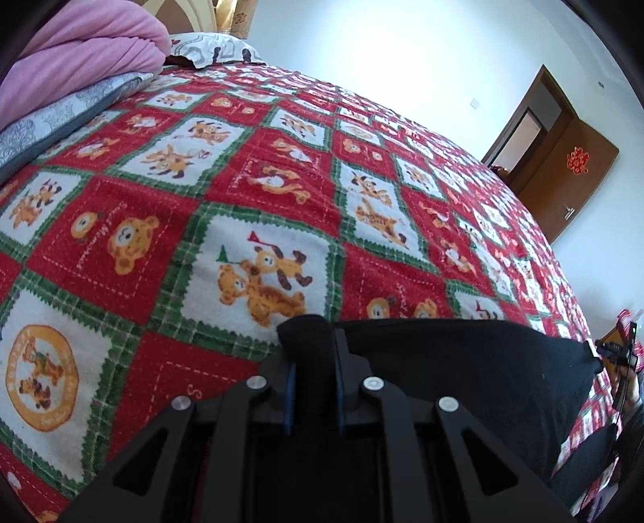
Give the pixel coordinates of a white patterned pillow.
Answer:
(213,50)

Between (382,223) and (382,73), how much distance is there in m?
2.10

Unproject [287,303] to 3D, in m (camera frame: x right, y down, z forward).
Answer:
(-0.013, 0.014, 0.119)

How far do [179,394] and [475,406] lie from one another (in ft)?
0.50

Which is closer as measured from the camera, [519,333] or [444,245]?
[519,333]

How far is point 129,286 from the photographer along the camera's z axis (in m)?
0.09

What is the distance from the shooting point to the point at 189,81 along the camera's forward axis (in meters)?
0.32

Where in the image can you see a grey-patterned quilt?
[52, 125]

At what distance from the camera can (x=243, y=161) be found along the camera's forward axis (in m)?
0.19

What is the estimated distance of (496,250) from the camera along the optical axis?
0.35m

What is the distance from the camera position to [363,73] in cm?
148.2

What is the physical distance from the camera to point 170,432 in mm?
50

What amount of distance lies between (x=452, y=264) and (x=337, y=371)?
0.615 feet

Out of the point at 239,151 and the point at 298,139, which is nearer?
the point at 239,151

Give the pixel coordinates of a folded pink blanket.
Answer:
(80, 52)

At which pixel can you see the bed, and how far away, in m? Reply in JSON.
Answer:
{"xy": [282, 169], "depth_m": 0.201}

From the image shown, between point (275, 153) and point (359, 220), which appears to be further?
point (275, 153)

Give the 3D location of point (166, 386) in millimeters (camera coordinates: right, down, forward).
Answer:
(-58, 44, 77)

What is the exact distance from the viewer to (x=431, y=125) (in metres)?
1.77

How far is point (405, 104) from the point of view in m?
1.66

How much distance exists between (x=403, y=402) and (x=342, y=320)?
0.06 metres
